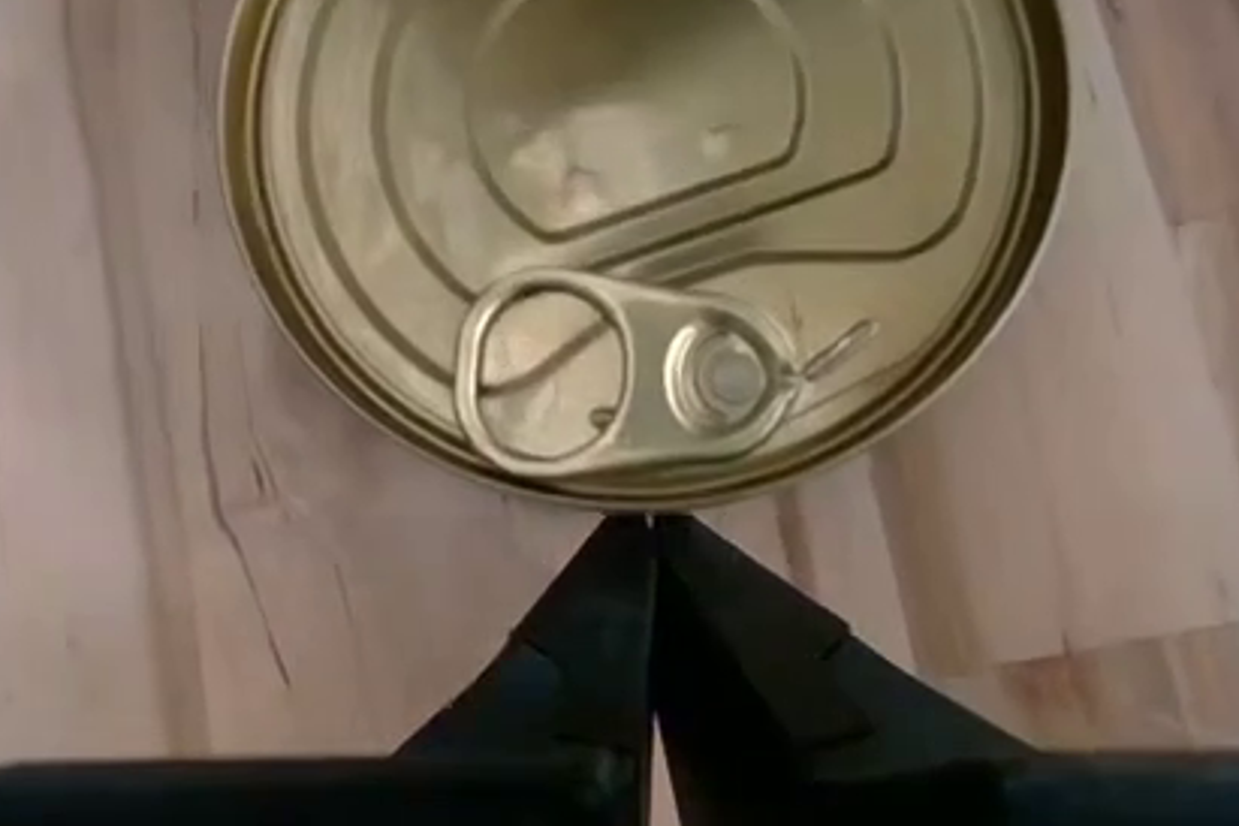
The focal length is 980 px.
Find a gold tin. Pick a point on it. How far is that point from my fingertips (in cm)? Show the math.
Where the fingertips would meet: pixel (661, 548), depth: about 10.9 cm
Gold tin: pixel (646, 94), depth: about 10.6 cm
Forward = object depth - fingertip depth = 10.6 - 10.9 = -0.3 cm
Right of the fingertips: about -0.2 cm
Down from the fingertips: about -5.0 cm
Distance = sqrt(forward^2 + right^2 + down^2) = sqrt((-0.3)^2 + (-0.2)^2 + (-5.0)^2) = 5.0 cm
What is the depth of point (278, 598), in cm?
12.5
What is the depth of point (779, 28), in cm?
10.4
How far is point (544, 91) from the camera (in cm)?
10.6
